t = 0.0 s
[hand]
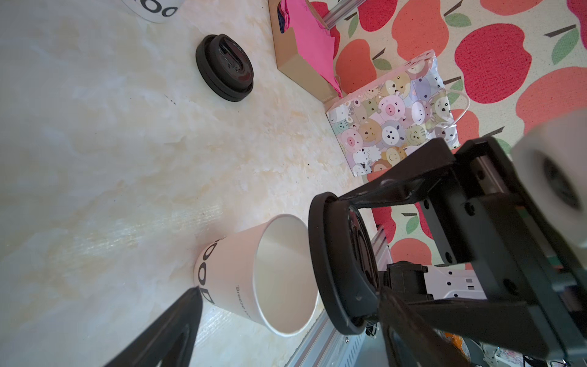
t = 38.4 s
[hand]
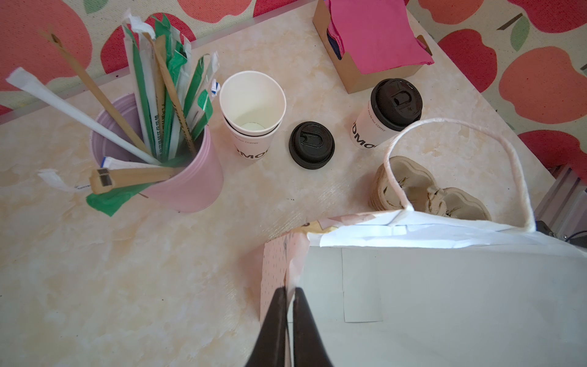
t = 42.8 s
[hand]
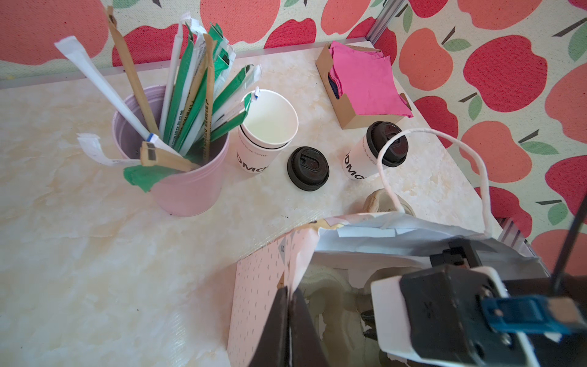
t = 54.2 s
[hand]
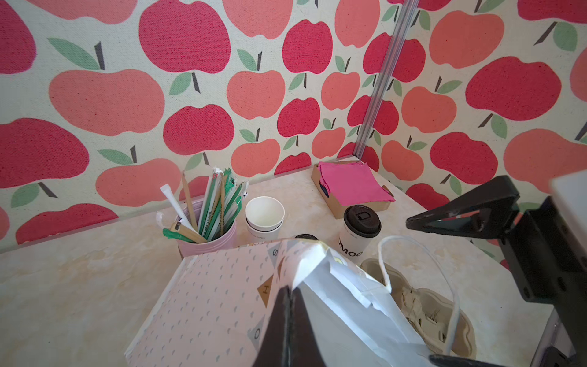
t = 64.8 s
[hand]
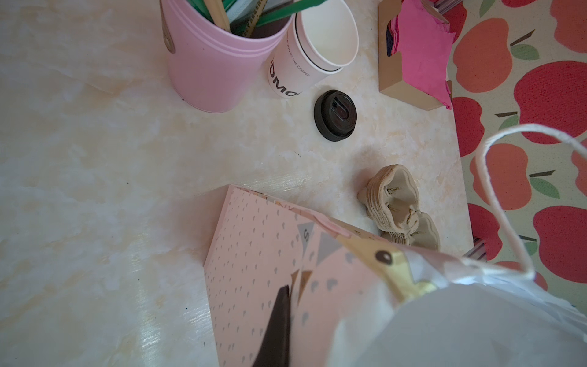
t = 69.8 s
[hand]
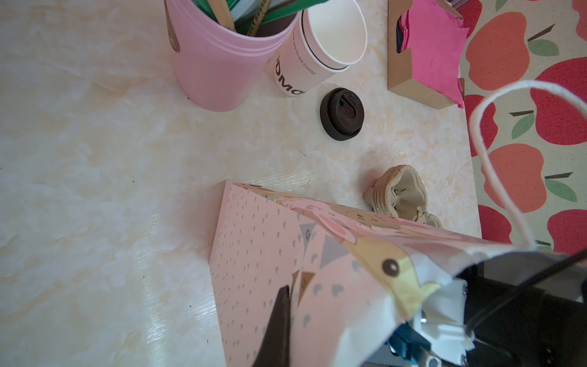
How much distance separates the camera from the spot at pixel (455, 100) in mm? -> 474mm
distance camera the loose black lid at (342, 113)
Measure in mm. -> 364mm
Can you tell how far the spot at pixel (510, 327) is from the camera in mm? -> 122mm
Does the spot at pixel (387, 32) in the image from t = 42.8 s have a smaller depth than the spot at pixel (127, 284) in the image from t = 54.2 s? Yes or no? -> no
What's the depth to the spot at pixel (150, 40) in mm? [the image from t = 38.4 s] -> 159mm
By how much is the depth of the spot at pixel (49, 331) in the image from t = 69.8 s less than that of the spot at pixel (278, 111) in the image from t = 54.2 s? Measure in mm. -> 467mm
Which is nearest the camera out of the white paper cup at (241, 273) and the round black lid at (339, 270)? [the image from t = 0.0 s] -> the round black lid
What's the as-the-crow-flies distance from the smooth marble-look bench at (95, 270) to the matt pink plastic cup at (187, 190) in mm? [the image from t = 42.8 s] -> 172mm
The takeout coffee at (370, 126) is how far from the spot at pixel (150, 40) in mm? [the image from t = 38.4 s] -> 325mm
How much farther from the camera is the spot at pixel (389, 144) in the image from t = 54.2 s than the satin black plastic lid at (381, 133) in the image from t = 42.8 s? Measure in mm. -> 512mm
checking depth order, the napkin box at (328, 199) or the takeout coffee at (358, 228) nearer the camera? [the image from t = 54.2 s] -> the takeout coffee
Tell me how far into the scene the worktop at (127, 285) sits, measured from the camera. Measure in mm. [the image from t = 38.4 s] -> 299mm
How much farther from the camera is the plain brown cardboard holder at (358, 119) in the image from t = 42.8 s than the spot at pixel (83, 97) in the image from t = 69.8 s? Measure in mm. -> 269mm
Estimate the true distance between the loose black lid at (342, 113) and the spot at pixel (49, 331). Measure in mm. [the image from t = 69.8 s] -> 452mm
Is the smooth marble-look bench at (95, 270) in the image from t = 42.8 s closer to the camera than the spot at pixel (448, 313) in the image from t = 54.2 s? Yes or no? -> yes
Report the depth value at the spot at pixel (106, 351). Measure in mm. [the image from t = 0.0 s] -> 156mm
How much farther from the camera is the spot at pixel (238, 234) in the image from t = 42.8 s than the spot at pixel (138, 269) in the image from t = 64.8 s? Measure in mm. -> 101mm
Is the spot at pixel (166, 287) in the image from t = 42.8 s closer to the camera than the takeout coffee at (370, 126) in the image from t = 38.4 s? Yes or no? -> yes
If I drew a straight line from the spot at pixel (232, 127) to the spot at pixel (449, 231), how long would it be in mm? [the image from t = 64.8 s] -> 643mm
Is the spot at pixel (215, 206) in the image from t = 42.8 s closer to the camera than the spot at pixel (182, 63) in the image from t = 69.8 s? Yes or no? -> no
